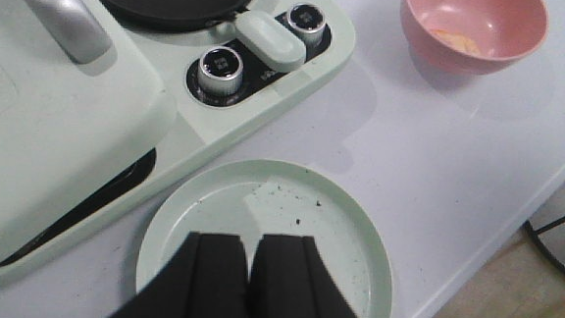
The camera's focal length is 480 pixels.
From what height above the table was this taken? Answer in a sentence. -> The camera is at 36.2 centimeters.
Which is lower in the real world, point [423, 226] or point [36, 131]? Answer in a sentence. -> Point [423, 226] is lower.
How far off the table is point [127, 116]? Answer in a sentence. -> It's 12.9 centimeters up.
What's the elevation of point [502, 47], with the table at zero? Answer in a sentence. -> Its height is 2.1 centimeters.
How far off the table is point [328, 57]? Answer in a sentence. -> Its height is 5.9 centimeters.
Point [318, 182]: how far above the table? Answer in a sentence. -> It's 1.5 centimeters up.
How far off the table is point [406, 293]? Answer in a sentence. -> It's 0.0 centimeters up.
